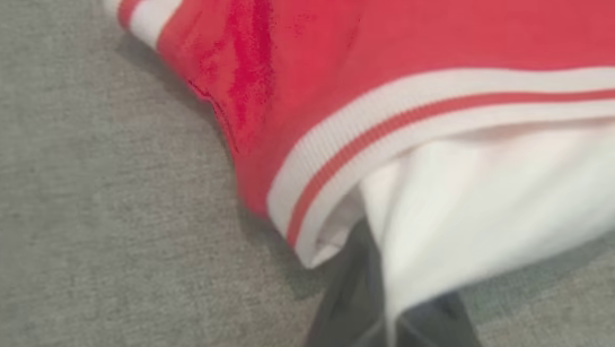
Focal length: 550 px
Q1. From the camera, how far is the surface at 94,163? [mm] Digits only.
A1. 132

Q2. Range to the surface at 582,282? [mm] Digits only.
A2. 127

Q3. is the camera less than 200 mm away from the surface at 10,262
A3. yes

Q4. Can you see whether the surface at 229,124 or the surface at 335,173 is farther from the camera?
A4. surface at 229,124

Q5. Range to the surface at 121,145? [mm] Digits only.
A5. 135

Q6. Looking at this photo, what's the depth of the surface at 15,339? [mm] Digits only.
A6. 115

